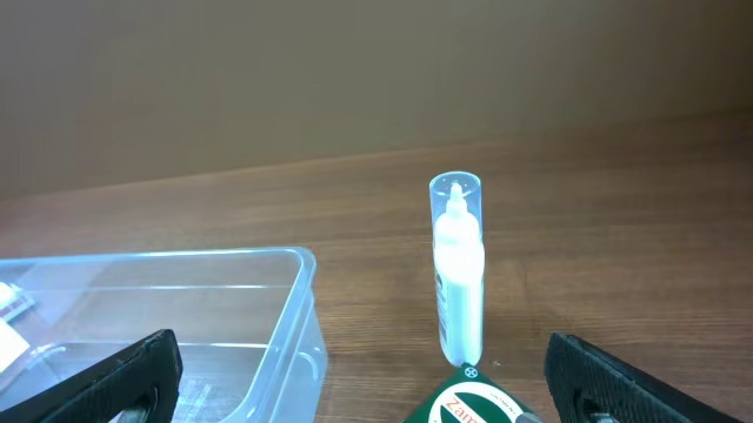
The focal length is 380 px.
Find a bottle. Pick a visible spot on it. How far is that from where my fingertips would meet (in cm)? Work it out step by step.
Where the fingertips would meet: pixel (372, 350), depth ≈ 9.5 cm
Bottle: pixel (455, 256), depth ≈ 21.5 cm
Ahead = object depth - fingertip depth = 21.5 - 9.5 = 12.0 cm
Right of the fingertips ≈ 4.7 cm
Down from the fingertips ≈ -0.9 cm
Straight-line distance = √(ahead² + right² + down²) = √(12.0² + 4.7² + (-0.9)²) = 12.9 cm
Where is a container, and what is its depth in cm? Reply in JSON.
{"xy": [85, 303], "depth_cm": 32.4}
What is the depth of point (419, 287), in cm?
34.9
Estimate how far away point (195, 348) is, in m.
0.33
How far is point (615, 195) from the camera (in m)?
0.41
